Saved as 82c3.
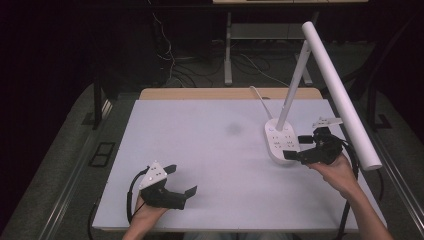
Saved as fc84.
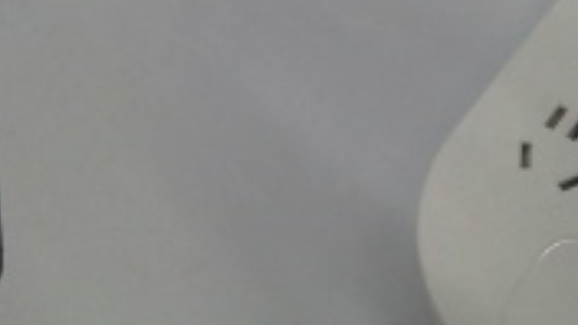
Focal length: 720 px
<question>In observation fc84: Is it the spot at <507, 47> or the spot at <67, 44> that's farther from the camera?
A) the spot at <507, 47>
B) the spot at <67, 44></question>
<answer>B</answer>
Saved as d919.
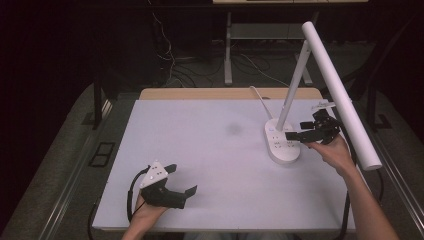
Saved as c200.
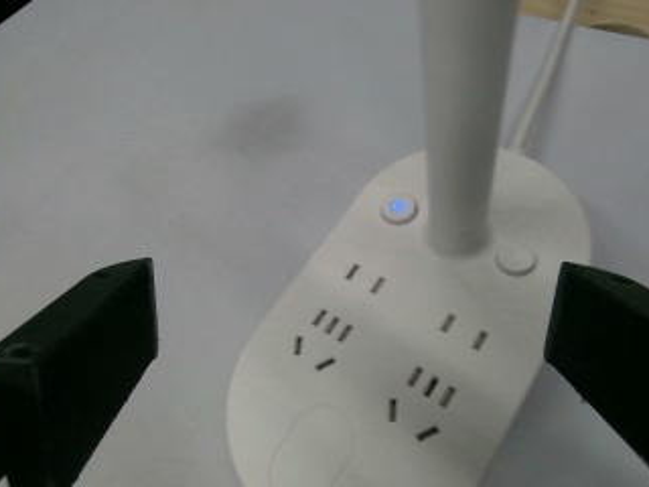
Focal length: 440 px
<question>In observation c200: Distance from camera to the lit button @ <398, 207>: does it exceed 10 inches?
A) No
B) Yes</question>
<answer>A</answer>
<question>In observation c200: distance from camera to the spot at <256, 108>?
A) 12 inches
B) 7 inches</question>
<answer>A</answer>
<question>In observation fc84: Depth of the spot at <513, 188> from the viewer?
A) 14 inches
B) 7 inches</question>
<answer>B</answer>
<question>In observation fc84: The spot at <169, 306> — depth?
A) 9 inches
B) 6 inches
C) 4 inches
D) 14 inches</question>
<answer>A</answer>
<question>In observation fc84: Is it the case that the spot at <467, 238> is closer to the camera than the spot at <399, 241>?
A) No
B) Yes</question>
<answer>B</answer>
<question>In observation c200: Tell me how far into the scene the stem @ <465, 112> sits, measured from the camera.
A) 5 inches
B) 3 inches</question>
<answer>A</answer>
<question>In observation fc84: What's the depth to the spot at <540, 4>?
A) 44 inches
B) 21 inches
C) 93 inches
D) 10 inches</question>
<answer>D</answer>
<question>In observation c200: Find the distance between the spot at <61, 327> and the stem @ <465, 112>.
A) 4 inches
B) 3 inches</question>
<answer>A</answer>
